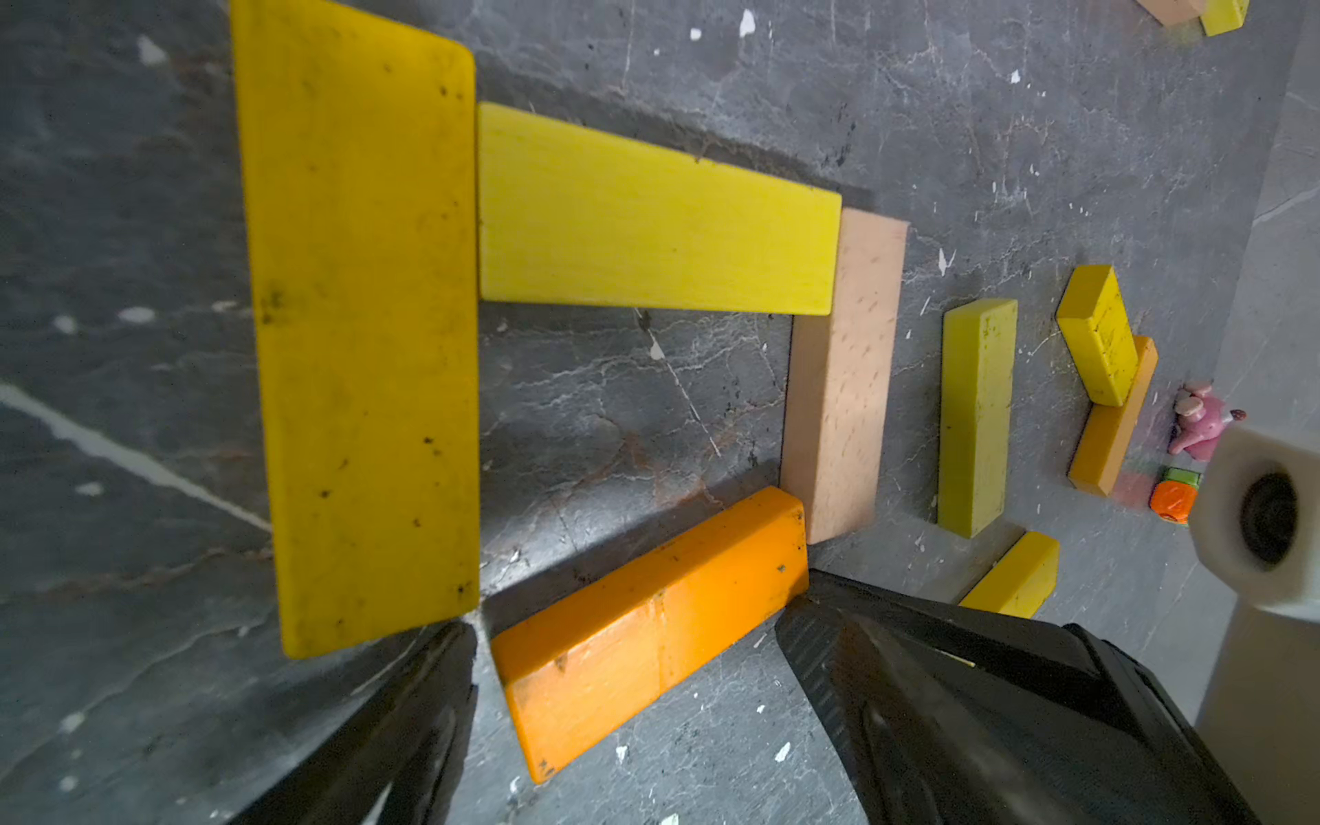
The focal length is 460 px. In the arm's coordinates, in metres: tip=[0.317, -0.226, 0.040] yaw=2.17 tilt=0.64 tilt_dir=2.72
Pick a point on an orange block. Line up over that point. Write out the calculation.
Orange block: at (616, 643)
Spot straight below the gripper: (634, 628)
Error right in the image: about -0.005 m
Error up in the image: about -0.002 m
Image right, in the arm's axes = (cos(yaw), sin(yaw)) = (cos(2.17), sin(2.17)) = (-0.564, 0.826)
Image up, in the arm's axes = (-sin(yaw), cos(yaw)) = (-0.826, -0.564)
Move = error right * image right + error up * image up = -0.005 * (-0.564, 0.826) + (-0.002) * (-0.826, -0.564) = (0.004, -0.003) m
Goal = tip + move = (0.317, -0.226) + (0.004, -0.003) = (0.321, -0.229) m
Length of the move = sqrt(0.004^2 + (-0.003)^2) = 0.005 m
Lined up before the move (within 0.02 m)? 0.005 < 0.02, so yes
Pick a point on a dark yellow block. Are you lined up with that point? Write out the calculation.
Dark yellow block: at (1107, 436)
Spot straight below the gripper: (634, 628)
Error right in the image: about 0.318 m
Error up in the image: about -0.001 m
Image right, in the arm's axes = (cos(yaw), sin(yaw)) = (cos(2.17), sin(2.17)) = (-0.564, 0.826)
Image up, in the arm's axes = (-sin(yaw), cos(yaw)) = (-0.826, -0.564)
Move = error right * image right + error up * image up = 0.318 * (-0.564, 0.826) + (-0.001) * (-0.826, -0.564) = (-0.179, 0.263) m
Goal = tip + move = (0.317, -0.226) + (-0.179, 0.263) = (0.138, 0.037) m
Length of the move = sqrt((-0.179)^2 + 0.263^2) = 0.318 m
Lined up (within 0.02 m)? 0.318 >= 0.02, so no
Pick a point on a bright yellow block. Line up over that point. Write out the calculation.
Bright yellow block: at (1093, 316)
Spot straight below the gripper: (634, 628)
Error right in the image: about 0.249 m
Error up in the image: about 0.065 m
Image right, in the arm's axes = (cos(yaw), sin(yaw)) = (cos(2.17), sin(2.17)) = (-0.564, 0.826)
Image up, in the arm's axes = (-sin(yaw), cos(yaw)) = (-0.826, -0.564)
Move = error right * image right + error up * image up = 0.249 * (-0.564, 0.826) + 0.065 * (-0.826, -0.564) = (-0.194, 0.169) m
Goal = tip + move = (0.317, -0.226) + (-0.194, 0.169) = (0.123, -0.057) m
Length of the move = sqrt((-0.194)^2 + 0.169^2) = 0.257 m
Lined up before the move (within 0.02 m)? 0.257 >= 0.02, so no
